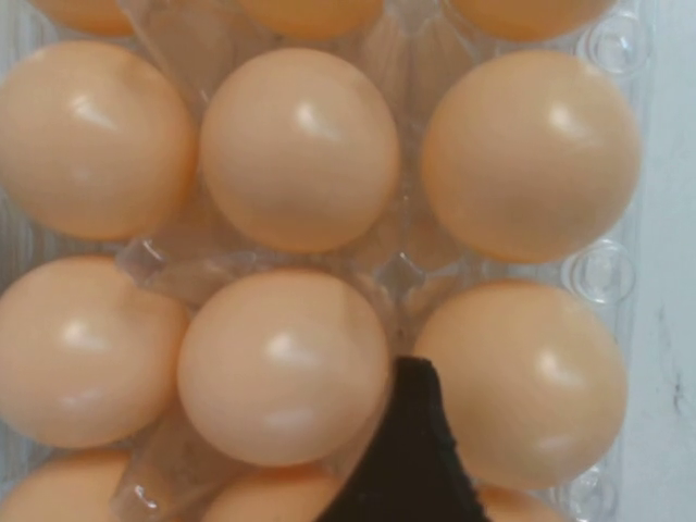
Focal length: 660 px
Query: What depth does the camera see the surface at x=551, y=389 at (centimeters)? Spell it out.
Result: Twelve centimetres.
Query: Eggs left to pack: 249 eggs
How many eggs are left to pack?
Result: There are 249 eggs left to pack.
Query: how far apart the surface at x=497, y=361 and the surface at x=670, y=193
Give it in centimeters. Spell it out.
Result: Eight centimetres.
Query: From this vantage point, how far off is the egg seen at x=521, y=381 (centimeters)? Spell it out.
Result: Twelve centimetres.
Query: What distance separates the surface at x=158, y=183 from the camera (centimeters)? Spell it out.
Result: Thirteen centimetres.
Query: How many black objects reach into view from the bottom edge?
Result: There is one black object reaching in from the bottom edge.
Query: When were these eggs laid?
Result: I can't tell from the photo when the eggs were laid.
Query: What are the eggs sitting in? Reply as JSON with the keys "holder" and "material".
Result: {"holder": "egg tray", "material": "clear plastic"}
